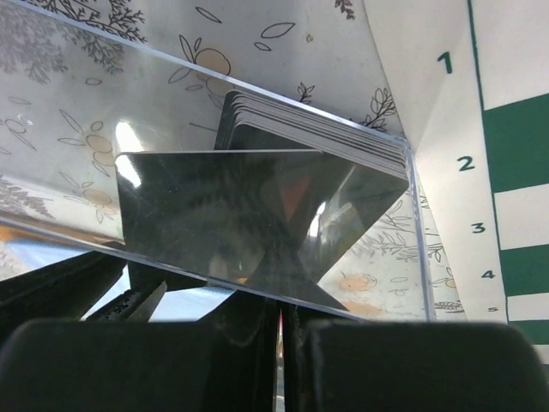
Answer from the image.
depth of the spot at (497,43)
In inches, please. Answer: 3.4 inches
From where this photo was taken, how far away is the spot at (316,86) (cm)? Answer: 10.6 centimeters
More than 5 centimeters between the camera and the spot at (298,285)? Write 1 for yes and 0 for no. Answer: 1
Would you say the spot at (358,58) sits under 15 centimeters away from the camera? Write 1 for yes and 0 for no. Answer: 1
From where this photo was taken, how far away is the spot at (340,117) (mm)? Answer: 113 millimeters
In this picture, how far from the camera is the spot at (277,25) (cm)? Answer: 9.4 centimeters
